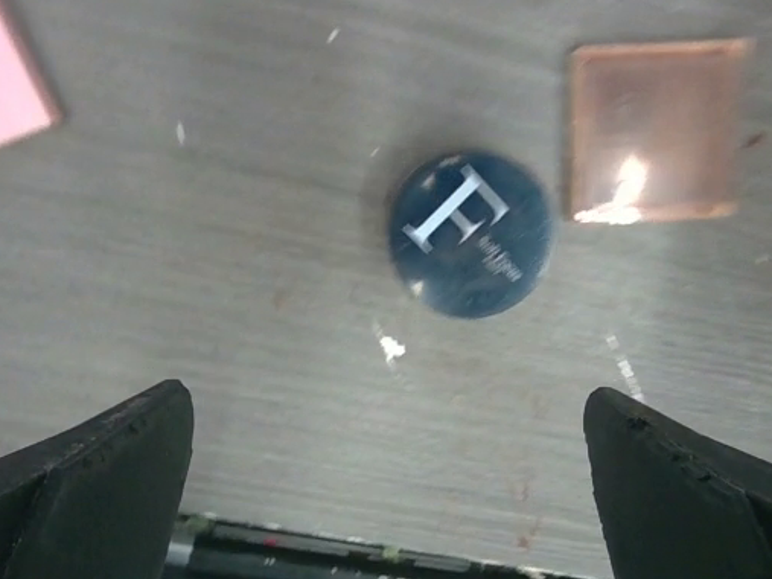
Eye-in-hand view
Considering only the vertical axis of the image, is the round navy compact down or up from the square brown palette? Down
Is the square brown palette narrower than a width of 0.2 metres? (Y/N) Y
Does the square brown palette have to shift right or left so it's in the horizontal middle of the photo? Left
